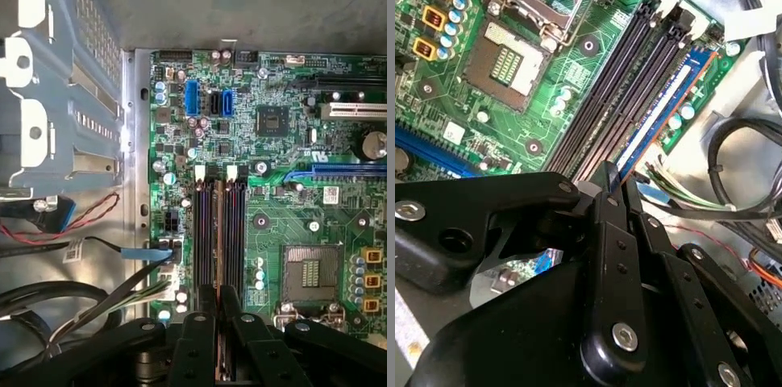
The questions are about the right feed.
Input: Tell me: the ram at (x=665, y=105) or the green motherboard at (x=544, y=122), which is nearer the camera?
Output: The ram.
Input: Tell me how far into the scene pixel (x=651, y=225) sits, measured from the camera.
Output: 0.127 m.
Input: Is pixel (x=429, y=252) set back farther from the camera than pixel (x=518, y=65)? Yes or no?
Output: No.
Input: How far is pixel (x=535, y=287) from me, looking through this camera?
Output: 0.073 m.
